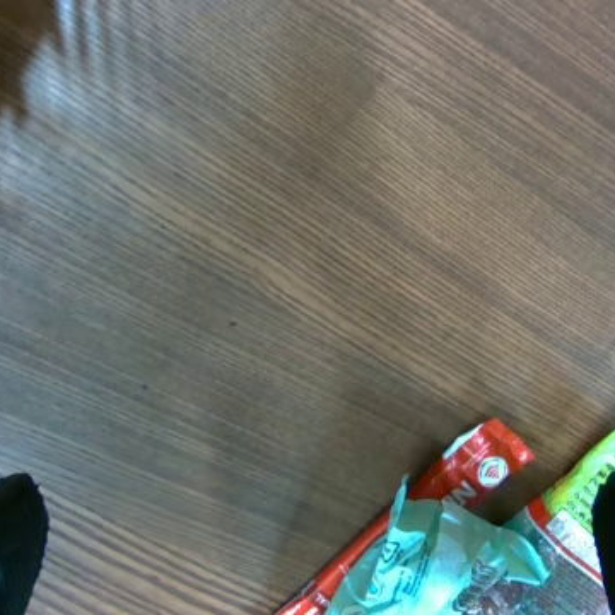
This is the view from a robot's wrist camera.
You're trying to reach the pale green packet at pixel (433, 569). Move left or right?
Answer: Right.
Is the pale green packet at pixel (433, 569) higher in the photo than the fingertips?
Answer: No.
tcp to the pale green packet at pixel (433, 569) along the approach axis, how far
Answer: About 7.6cm.
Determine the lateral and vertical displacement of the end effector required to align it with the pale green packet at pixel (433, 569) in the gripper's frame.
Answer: Right 4.3cm, then down 11.2cm.
